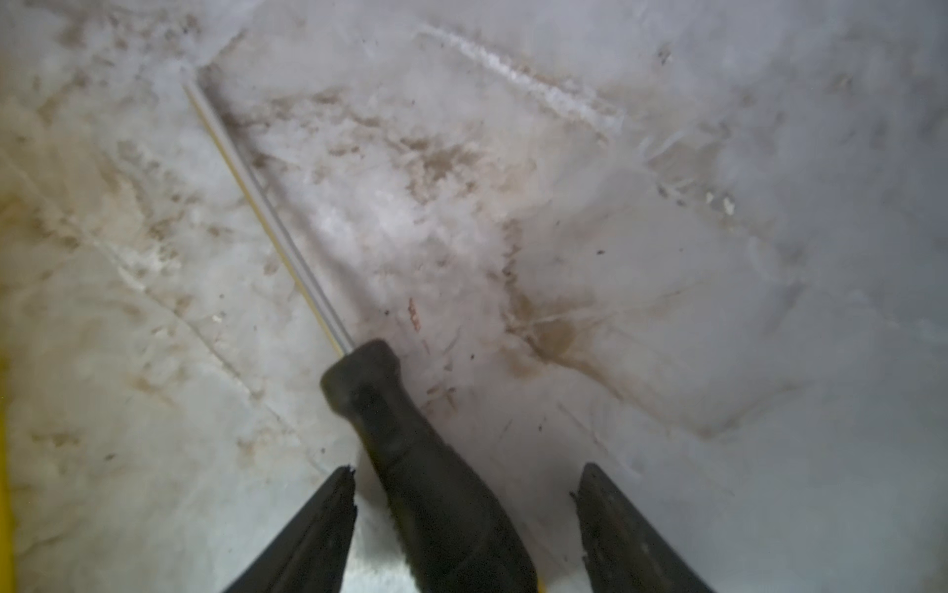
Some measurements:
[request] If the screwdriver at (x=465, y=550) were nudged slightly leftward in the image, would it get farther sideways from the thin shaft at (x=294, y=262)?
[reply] no
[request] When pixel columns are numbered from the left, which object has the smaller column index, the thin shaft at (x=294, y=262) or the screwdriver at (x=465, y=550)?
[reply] the thin shaft
